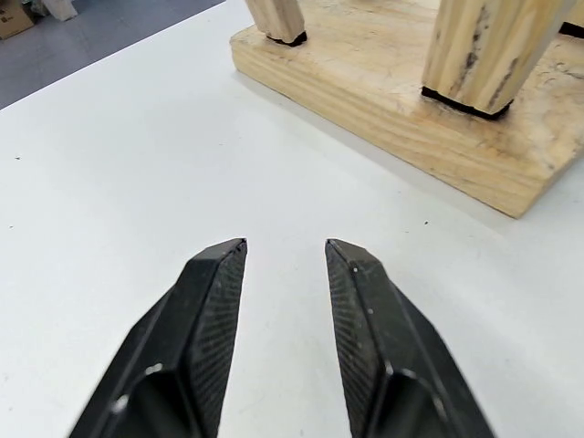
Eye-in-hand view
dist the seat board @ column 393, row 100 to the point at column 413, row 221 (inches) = 2.7
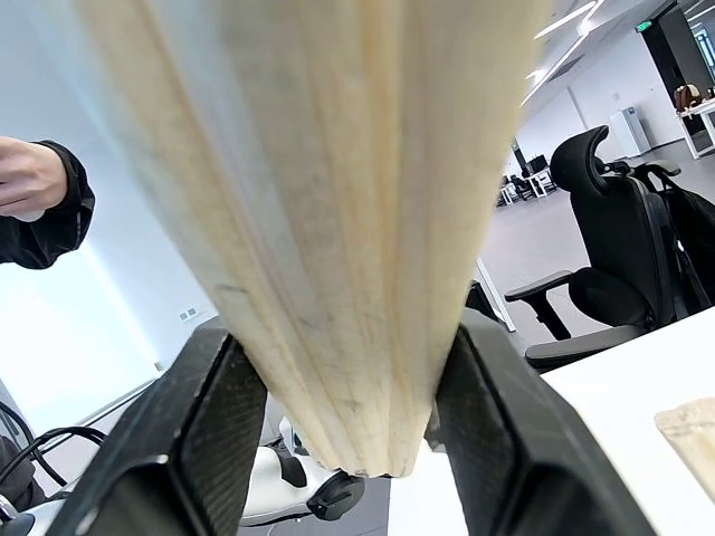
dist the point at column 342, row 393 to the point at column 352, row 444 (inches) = 1.2
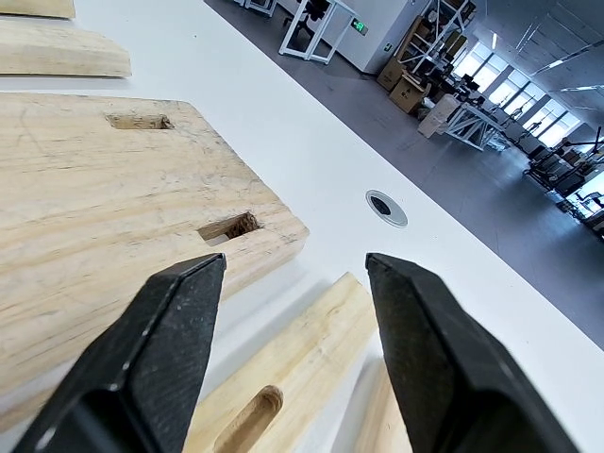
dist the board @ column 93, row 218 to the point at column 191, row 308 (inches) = 2.9
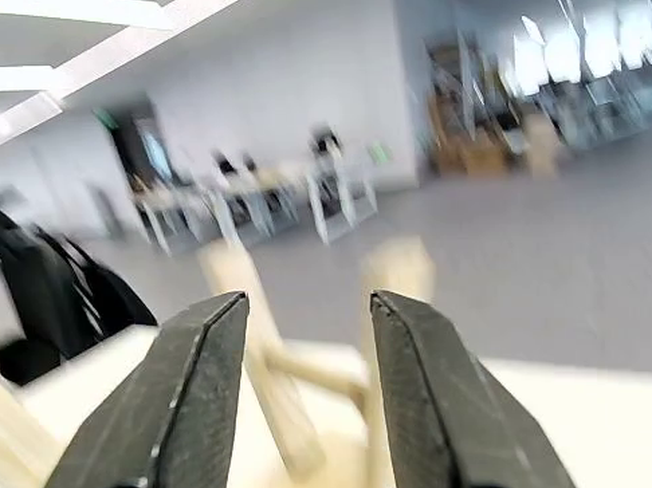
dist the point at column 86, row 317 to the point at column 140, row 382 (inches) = 42.6
